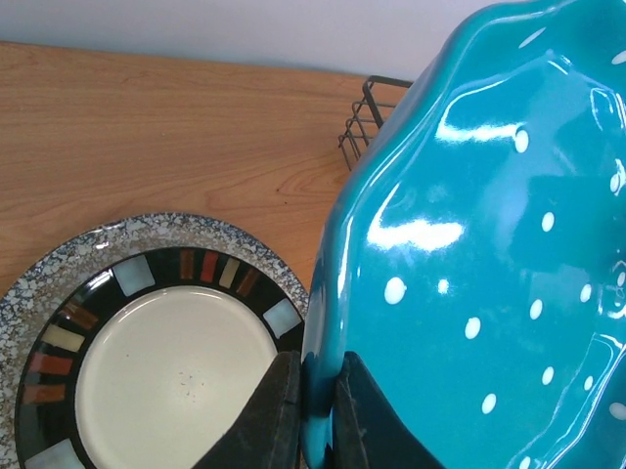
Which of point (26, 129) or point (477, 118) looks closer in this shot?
point (477, 118)

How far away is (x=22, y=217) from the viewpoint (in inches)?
12.30

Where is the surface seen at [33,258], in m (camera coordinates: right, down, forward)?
(-0.222, 0.018, 0.305)

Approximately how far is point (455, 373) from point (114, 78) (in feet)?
1.443

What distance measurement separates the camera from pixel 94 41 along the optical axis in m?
0.417

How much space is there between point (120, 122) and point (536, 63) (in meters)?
0.383

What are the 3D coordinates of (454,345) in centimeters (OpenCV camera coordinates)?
(5.2, 3.9, 13.7)

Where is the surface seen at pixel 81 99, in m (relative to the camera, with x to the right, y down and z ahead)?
(-0.230, -0.138, 0.382)

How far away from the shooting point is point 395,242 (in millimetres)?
121

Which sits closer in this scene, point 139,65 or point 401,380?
point 401,380

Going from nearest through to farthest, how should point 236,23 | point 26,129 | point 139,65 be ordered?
point 26,129, point 139,65, point 236,23

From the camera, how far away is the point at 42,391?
24.9 centimetres

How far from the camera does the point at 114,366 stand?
285 mm

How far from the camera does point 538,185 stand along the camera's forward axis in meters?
0.149

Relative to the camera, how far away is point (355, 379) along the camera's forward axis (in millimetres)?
75

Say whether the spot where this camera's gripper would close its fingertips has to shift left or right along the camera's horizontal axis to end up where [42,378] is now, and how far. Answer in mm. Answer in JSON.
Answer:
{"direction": "left", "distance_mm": 179}

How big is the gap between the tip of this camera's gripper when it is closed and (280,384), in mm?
23

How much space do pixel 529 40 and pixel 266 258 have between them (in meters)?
0.305

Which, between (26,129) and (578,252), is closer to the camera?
(578,252)

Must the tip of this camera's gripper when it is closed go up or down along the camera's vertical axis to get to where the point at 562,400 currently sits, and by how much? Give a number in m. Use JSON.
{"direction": "down", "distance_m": 0.041}

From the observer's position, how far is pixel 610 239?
0.170 m

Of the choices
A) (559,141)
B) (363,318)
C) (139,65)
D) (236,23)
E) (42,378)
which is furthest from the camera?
(236,23)

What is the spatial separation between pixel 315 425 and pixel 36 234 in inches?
13.00

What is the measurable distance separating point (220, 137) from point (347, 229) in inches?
15.96

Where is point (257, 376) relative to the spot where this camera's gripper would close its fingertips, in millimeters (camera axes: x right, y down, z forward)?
(-47, 89, 241)

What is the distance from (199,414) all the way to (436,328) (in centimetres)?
24.1

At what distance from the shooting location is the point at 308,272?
1.422 feet
